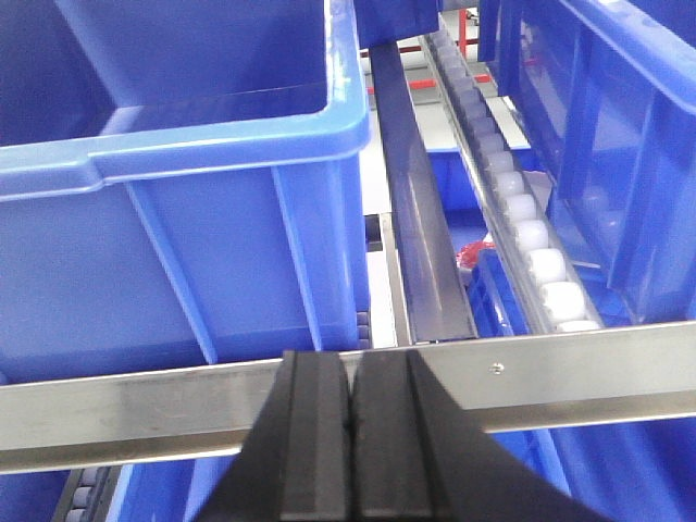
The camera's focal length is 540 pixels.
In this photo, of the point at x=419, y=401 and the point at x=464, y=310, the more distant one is the point at x=464, y=310.
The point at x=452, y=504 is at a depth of 7 centimetres.
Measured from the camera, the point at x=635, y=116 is 31 centimetres away.
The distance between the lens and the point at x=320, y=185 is 25 centimetres.
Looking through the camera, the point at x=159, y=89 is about 68 centimetres away.
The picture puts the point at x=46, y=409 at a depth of 33 centimetres.
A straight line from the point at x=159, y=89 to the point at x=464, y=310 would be 52 centimetres long.
